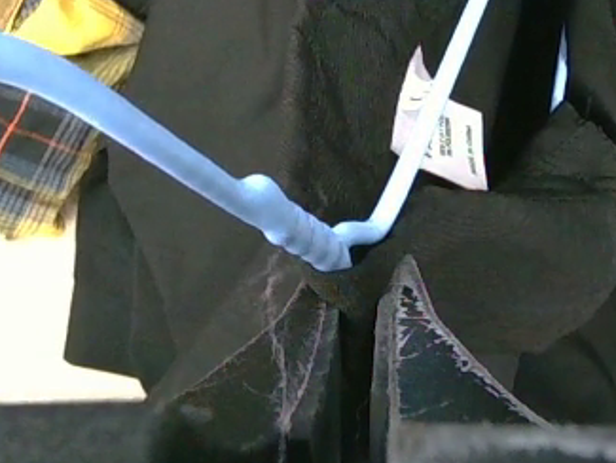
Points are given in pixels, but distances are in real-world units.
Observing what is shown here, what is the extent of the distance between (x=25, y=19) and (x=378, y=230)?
1.009 ft

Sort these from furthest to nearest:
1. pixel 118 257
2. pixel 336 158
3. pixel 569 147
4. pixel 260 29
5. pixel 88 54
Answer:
1. pixel 118 257
2. pixel 88 54
3. pixel 260 29
4. pixel 569 147
5. pixel 336 158

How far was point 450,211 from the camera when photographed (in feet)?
0.519

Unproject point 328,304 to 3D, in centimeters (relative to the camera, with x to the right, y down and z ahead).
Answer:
(0.4, 1.1, 11.8)

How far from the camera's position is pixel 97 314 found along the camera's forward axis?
467mm

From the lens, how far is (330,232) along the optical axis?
131 mm

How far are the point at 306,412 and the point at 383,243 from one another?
0.069 meters

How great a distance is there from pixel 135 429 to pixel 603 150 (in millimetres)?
188

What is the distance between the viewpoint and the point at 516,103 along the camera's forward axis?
204mm

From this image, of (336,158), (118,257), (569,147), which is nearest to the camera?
(336,158)

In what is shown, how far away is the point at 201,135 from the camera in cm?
37.9

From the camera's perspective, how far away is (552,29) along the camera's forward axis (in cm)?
19.9

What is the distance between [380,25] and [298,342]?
8.4cm

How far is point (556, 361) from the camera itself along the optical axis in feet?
1.114

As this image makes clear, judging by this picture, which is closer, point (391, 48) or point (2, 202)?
point (391, 48)

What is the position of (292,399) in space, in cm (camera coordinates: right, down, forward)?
(-0.1, 1.8, 8.4)

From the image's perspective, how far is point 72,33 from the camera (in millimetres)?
393

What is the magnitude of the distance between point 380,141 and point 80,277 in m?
0.348

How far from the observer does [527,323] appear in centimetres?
19.2

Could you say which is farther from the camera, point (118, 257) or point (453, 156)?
point (118, 257)

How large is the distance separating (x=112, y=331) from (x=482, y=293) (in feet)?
1.090

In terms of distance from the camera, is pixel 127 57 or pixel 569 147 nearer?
pixel 569 147

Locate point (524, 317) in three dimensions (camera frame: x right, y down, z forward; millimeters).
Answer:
(56, 23, 189)
